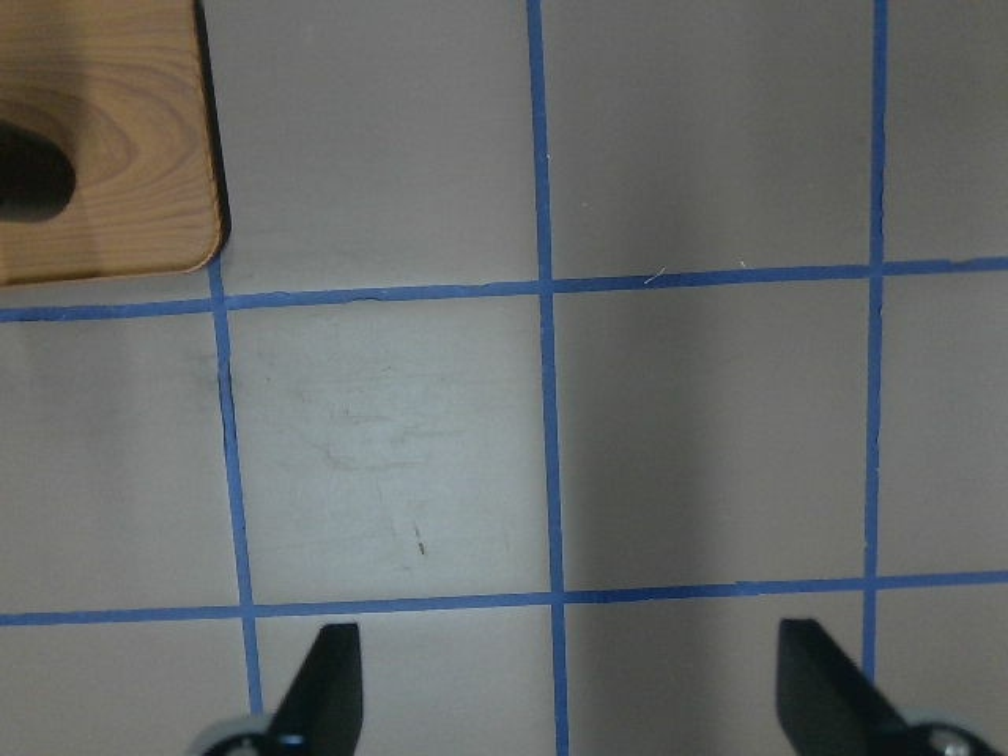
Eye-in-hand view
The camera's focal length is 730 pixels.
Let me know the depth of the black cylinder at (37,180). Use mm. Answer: 479
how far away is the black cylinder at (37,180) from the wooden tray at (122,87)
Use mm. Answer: 93
